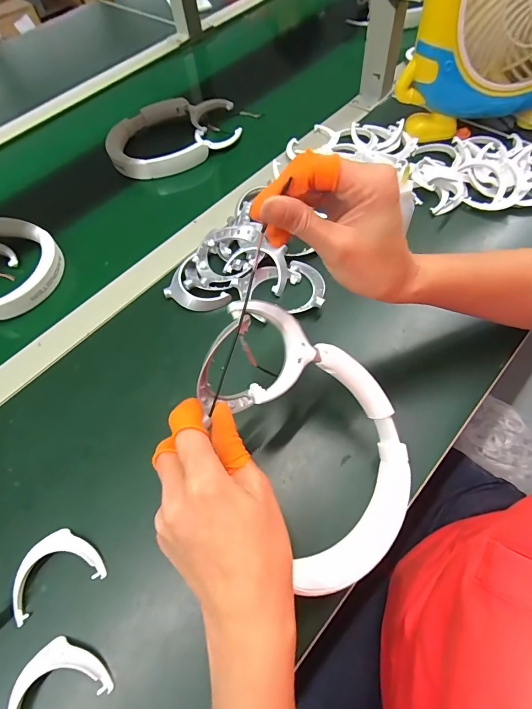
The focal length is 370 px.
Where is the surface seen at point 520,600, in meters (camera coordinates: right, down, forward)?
(0.137, 0.133, 0.197)

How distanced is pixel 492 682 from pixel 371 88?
69.0 cm

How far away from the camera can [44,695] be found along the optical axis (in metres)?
0.253

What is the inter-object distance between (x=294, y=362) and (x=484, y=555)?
0.565 feet

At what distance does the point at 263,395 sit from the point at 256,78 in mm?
1466

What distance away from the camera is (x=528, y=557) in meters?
0.210

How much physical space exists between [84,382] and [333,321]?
26.8 cm

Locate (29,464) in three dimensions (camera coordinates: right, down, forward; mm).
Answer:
(-221, 103, 344)

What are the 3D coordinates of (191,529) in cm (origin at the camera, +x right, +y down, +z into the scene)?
(-3.8, 9.0, 18.8)

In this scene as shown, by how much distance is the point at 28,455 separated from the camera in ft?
1.139

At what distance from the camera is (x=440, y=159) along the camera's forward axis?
0.483 m

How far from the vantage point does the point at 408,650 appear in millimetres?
305

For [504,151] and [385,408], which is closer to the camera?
[385,408]

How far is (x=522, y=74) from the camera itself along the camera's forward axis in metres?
0.519

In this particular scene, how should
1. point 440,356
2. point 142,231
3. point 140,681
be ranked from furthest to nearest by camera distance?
1. point 142,231
2. point 440,356
3. point 140,681

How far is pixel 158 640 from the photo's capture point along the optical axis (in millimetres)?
270

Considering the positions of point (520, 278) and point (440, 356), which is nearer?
point (520, 278)

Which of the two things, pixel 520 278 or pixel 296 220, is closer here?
pixel 296 220

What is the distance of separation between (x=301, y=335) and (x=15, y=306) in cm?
34.6

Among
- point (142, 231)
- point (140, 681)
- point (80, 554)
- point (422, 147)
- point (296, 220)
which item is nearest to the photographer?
point (296, 220)

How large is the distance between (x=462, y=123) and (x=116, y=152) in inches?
19.61

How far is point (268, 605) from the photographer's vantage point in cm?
18.8

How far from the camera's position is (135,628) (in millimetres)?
273
